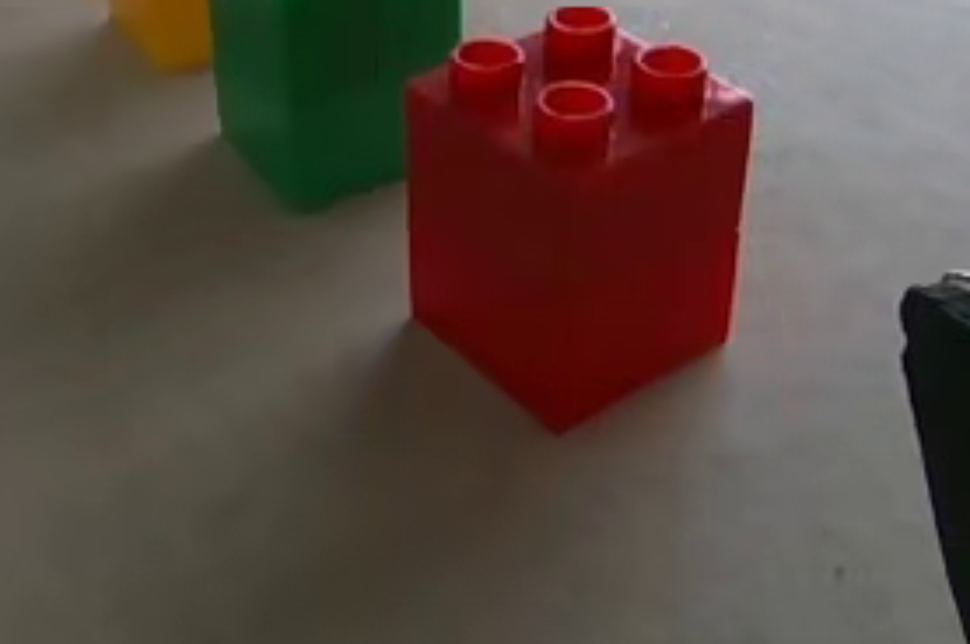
Q: will need to grip the red cube, how wide is it
Measure in inches.
A: 1.6 inches
Q: Please tell me the depth of the red cube as seen from the camera. Measure in inches.
A: 6.1 inches
